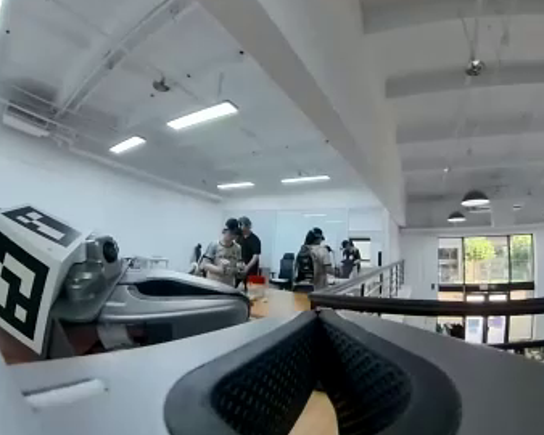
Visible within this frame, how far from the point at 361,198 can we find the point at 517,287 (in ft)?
16.352

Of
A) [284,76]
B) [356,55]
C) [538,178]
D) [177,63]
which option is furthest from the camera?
[538,178]

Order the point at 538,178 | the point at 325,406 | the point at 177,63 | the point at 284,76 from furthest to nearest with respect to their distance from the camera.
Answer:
the point at 538,178, the point at 177,63, the point at 284,76, the point at 325,406

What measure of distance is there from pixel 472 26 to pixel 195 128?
5087 mm

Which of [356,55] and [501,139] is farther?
[501,139]

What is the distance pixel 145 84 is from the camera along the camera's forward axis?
352.7 cm

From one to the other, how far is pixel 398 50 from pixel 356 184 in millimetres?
3907

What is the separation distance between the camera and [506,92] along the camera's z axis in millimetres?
2383

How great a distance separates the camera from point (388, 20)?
182.7cm

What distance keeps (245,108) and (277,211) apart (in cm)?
327.9

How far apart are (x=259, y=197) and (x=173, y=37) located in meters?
4.864

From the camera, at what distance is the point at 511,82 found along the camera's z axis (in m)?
2.055

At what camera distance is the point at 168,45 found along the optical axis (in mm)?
2668

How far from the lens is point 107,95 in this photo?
385.0 centimetres

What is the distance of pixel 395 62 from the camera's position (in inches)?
100.82

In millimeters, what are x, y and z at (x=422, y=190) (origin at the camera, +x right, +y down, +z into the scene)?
(4221, -677, 5992)

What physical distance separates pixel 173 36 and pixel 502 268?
8449mm

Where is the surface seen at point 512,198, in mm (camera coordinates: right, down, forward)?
(6216, -295, 4474)

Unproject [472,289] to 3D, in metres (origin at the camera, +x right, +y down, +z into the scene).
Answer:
(5.234, 2.122, 5.131)

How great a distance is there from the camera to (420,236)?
19.941 ft

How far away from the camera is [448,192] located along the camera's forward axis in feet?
19.030

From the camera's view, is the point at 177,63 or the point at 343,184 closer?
the point at 177,63
